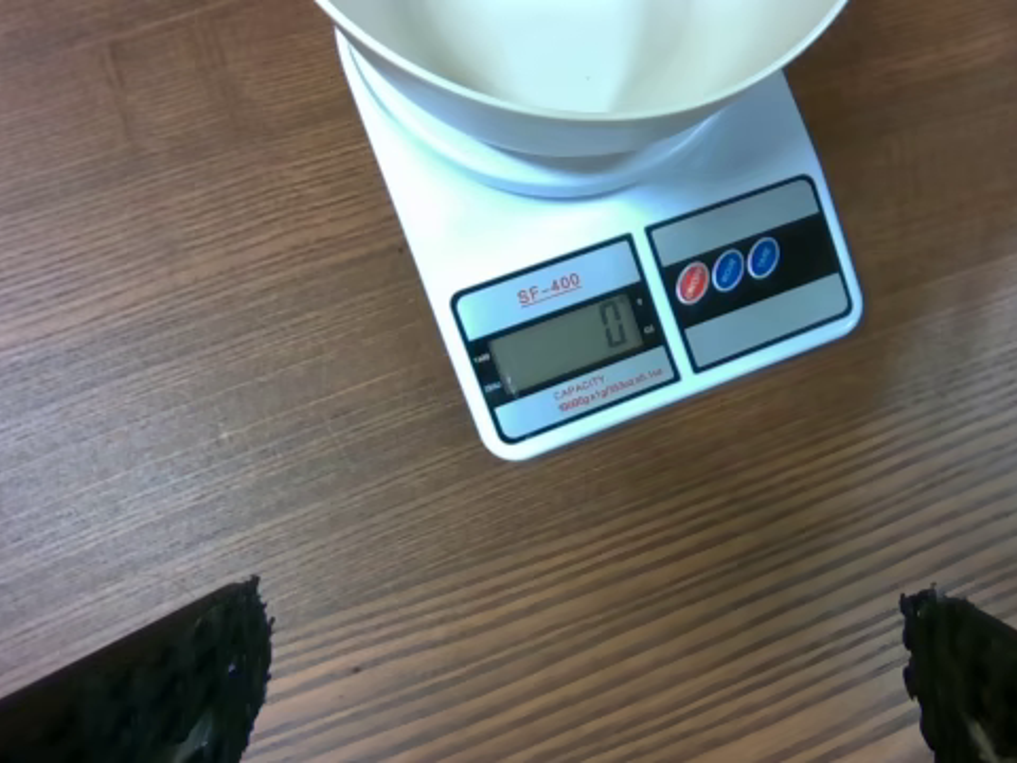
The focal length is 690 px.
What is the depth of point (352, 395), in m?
0.25
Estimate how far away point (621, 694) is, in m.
0.25
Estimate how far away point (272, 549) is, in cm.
24.0
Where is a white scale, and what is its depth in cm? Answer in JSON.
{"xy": [640, 274], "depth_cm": 24.4}
